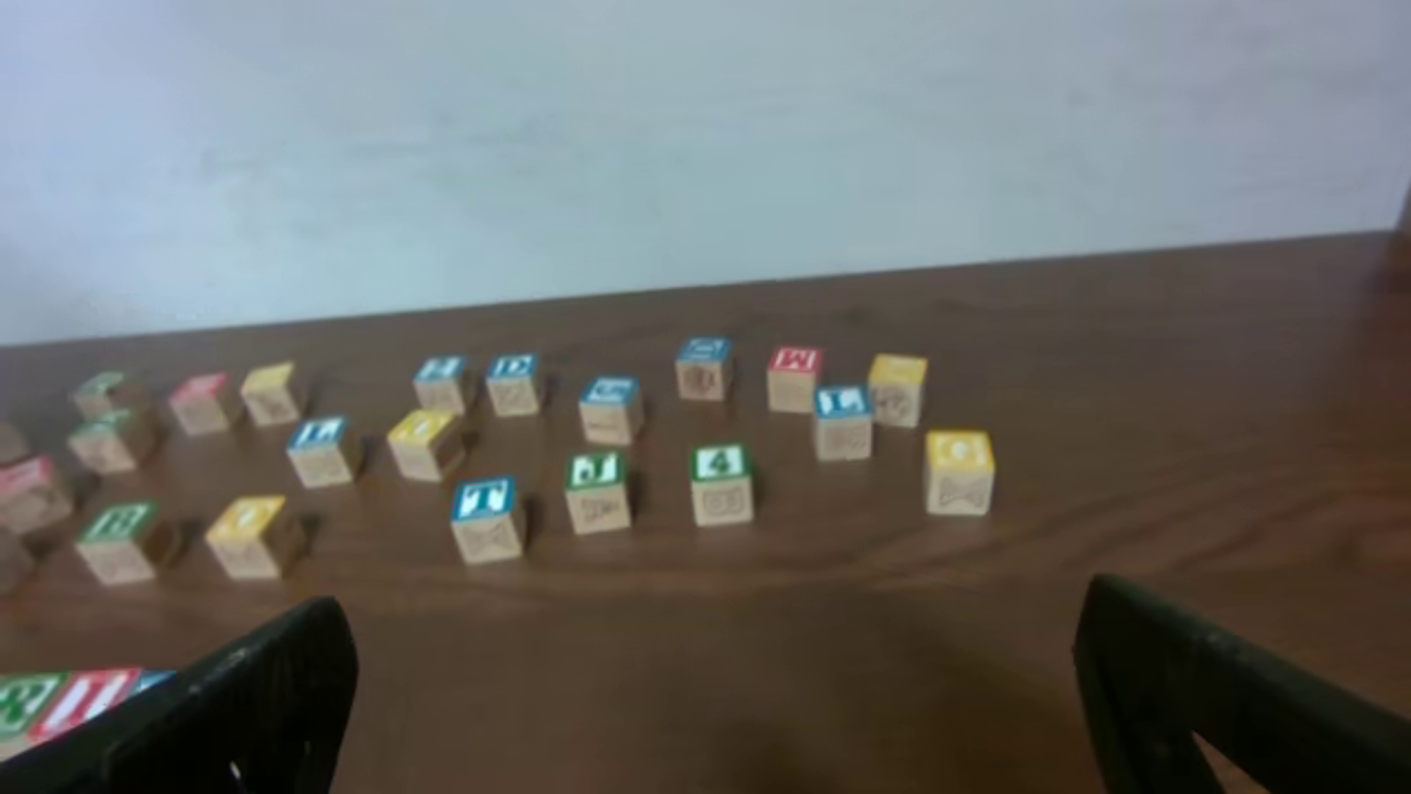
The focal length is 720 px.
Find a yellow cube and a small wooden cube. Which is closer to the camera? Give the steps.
Yellow cube: at (898, 371), depth ≈ 42.6 cm
Small wooden cube: at (957, 448), depth ≈ 35.9 cm
Depths: 35.9 < 42.6
Closer: small wooden cube
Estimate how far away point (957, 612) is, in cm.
31.3
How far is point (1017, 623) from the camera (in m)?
0.30
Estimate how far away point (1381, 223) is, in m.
0.59
